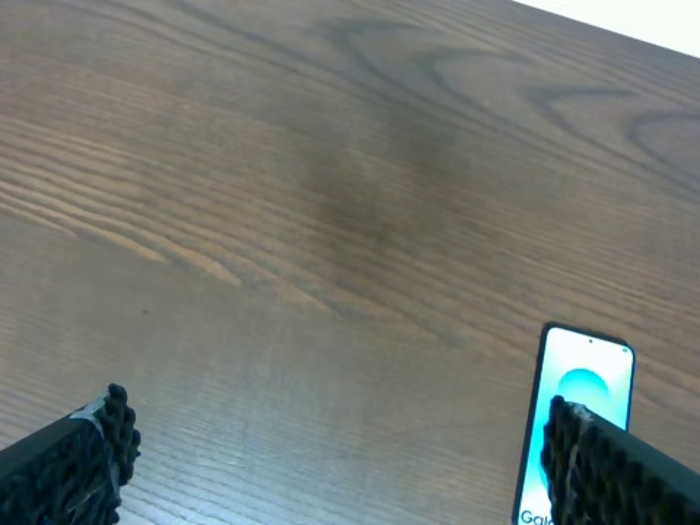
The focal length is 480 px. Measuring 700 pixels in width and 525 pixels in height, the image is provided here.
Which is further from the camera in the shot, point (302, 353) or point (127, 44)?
point (127, 44)

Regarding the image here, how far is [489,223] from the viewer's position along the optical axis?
0.407 meters

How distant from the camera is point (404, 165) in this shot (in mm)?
413

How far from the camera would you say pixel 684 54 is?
0.478 metres

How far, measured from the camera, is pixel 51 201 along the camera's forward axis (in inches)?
14.70

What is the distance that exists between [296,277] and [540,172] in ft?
0.777

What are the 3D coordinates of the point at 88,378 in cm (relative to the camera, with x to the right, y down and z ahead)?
(-19.2, 8.5, 34.2)

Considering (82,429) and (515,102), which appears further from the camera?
(515,102)

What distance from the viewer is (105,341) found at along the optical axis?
13.79 inches

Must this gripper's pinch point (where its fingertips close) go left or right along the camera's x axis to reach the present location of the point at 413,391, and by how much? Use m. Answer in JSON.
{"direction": "right", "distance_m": 0.051}

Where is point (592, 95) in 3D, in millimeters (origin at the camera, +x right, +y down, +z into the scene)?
(232, -160, 453)

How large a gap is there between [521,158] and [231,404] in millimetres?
323

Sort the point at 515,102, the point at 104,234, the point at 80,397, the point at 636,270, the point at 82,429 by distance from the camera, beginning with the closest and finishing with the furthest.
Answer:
the point at 82,429 → the point at 80,397 → the point at 104,234 → the point at 636,270 → the point at 515,102

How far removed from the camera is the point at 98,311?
355 mm

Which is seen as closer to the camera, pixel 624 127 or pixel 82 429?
pixel 82 429

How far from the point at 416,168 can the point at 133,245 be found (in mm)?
243

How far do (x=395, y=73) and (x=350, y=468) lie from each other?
340 mm

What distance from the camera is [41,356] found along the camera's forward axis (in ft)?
1.125

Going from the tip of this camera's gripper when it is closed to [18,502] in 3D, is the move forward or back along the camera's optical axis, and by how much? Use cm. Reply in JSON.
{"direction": "back", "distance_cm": 2.6}

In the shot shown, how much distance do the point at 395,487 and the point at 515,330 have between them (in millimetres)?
154

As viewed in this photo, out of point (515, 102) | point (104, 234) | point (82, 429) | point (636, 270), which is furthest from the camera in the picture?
point (515, 102)

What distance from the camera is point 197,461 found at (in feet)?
1.102

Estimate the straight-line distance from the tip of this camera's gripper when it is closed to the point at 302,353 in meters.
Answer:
0.272

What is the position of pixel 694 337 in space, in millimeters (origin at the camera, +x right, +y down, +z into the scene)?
(291, 63, 399)

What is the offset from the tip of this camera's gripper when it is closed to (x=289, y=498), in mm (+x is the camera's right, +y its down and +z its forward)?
(-41, 134, 240)

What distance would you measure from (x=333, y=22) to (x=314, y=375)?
1.062ft

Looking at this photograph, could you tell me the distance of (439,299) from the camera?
0.385 meters
